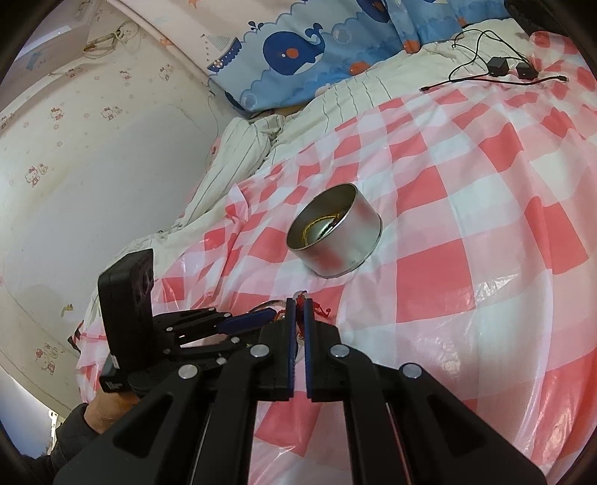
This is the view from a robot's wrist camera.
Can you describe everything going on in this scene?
A bed or similar soft surface is covered with a shiny red and white checked sheet, and a round metal tin with something yellow inside sits on it. Black gripper jaws reach in from the bottom, with a hand and another black device at the left. Behind them are a pale striped cloth, a blue fabric with whales and sailboats, some black cables and a wall with small printed decorations.
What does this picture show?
It shows black gripper jaws in front of a metal tin on a red and white checked plastic-looking cover, with patterned fabrics behind it.
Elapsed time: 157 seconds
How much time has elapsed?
157 seconds
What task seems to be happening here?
The grippers seem to be handling a small stringy reddish item near a metal tin.
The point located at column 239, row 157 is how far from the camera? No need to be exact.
75 cm
